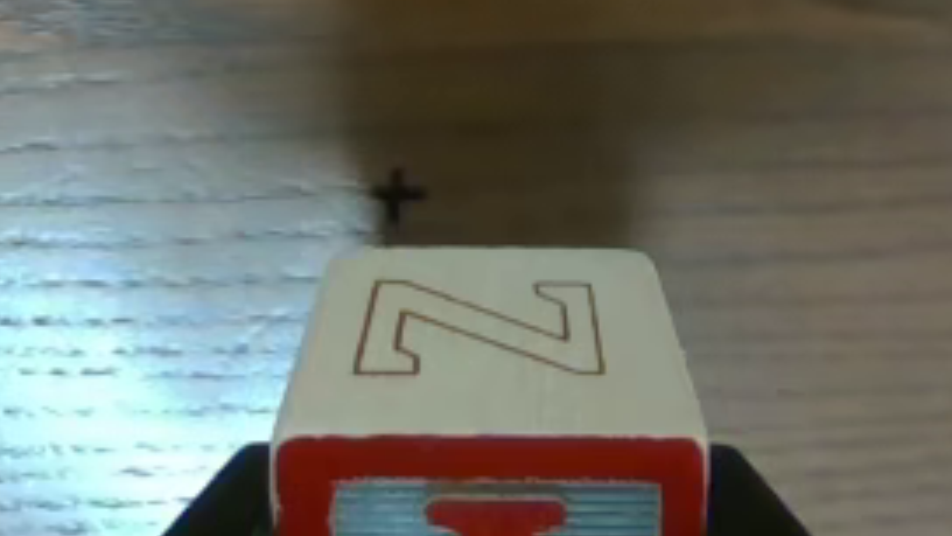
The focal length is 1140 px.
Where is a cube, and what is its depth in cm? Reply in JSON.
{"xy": [488, 432], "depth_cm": 7.6}
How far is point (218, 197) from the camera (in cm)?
12.8
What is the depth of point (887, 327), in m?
0.136
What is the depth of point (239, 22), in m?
0.124
